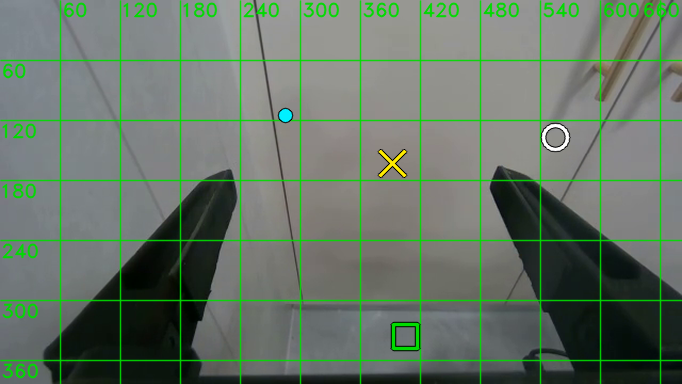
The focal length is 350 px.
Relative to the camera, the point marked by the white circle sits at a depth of 435mm.
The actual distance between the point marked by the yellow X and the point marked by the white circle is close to 208mm.
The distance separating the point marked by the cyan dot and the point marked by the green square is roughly 556mm.
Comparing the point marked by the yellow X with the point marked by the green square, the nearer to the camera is the point marked by the yellow X.
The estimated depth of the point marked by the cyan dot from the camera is 399mm.
